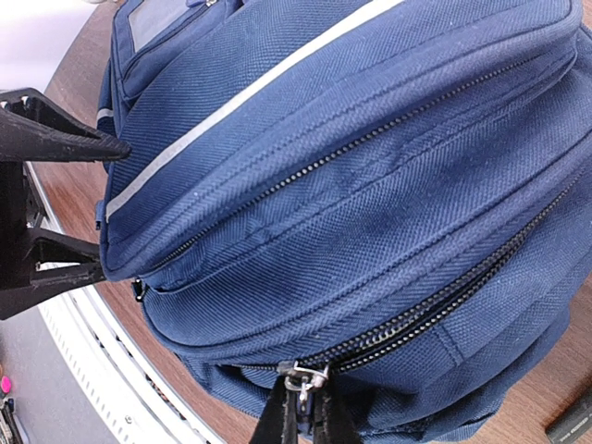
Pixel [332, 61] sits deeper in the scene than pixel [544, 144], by 0.9 inches.
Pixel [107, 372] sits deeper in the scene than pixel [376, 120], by 7.2 inches.
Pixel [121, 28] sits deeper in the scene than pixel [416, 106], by 6.0 inches.
